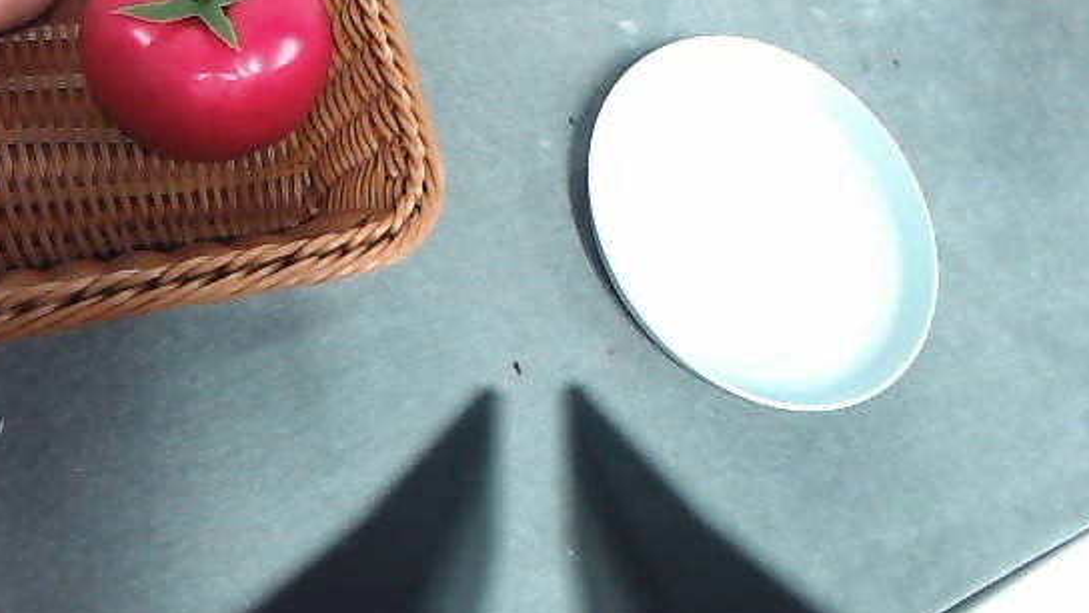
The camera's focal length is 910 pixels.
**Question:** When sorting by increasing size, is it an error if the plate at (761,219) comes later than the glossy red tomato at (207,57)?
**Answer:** no

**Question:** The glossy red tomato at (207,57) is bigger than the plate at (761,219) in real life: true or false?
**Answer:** false

